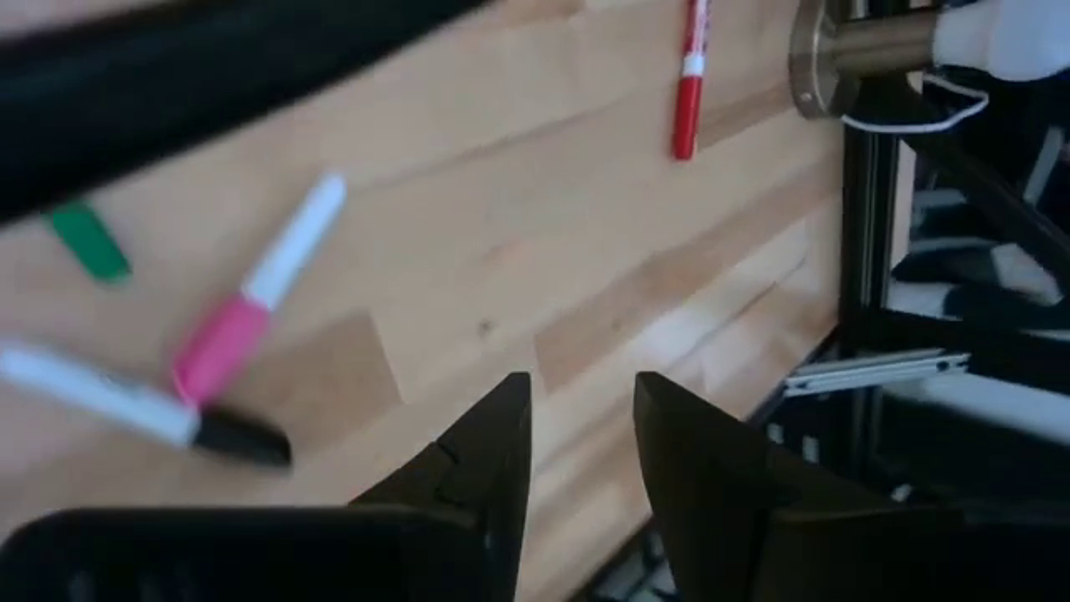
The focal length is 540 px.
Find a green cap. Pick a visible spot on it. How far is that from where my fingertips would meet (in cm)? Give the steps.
Where the fingertips would meet: at (588, 401), depth: about 11.0 cm
Green cap: at (89, 243), depth: about 14.9 cm
Forward = object depth - fingertip depth = 14.9 - 11.0 = 3.9 cm
Right of the fingertips: about -13.5 cm
Down from the fingertips: about -3.7 cm
Distance = sqrt(forward^2 + right^2 + down^2) = sqrt(3.9^2 + (-13.5)^2 + (-3.7)^2) = 14.5 cm
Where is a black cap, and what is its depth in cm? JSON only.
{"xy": [244, 440], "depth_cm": 18.3}
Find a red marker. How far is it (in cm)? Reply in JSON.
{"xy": [686, 84], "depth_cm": 30.3}
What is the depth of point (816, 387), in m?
0.488
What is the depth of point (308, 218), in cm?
18.5
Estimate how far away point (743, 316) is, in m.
0.411
